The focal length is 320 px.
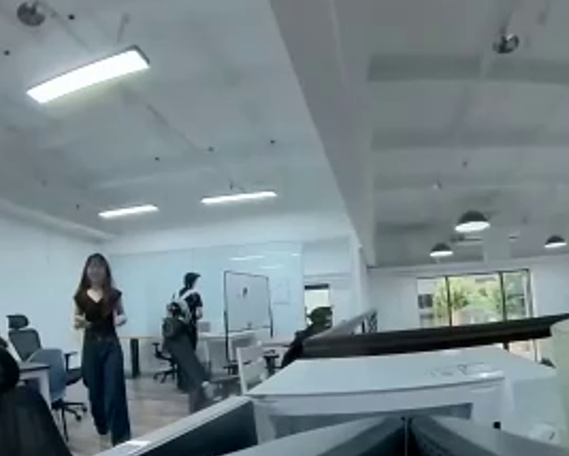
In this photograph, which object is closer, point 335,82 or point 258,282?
point 335,82

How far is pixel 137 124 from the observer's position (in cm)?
517.1

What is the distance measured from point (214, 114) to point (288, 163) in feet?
6.47

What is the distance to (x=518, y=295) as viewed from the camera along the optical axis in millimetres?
5582

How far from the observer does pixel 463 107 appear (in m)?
4.18

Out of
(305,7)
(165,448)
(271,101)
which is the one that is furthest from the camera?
(271,101)

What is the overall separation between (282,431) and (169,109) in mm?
5115

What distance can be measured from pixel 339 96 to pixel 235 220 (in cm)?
572.4

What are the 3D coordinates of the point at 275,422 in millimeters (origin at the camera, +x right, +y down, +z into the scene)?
(-28, 284, 441)

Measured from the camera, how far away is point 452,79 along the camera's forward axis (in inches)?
143.15

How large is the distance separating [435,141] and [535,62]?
215.7cm

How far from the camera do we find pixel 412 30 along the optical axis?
3.10 metres

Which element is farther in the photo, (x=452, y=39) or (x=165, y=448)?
(x=452, y=39)

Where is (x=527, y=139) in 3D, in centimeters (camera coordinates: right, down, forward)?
(404.9, -170.2, 445.1)

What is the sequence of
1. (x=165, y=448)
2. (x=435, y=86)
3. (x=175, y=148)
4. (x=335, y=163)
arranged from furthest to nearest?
(x=175, y=148) > (x=435, y=86) > (x=335, y=163) > (x=165, y=448)

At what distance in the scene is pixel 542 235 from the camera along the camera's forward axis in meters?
5.81

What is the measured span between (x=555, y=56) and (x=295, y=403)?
15.306 feet

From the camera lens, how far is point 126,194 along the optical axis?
750.0cm

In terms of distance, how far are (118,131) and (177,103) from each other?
131.3 centimetres

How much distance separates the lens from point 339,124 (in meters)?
2.09

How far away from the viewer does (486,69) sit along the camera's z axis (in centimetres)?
326.0

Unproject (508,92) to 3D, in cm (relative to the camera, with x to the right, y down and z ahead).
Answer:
(295.1, -203.8, 363.1)

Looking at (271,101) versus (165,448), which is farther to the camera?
(271,101)
